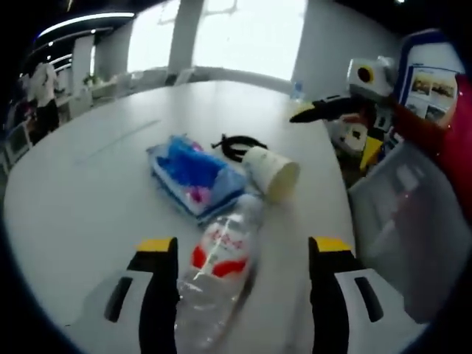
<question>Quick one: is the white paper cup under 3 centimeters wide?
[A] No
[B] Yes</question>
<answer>A</answer>
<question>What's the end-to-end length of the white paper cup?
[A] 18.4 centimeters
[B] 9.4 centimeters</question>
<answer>B</answer>
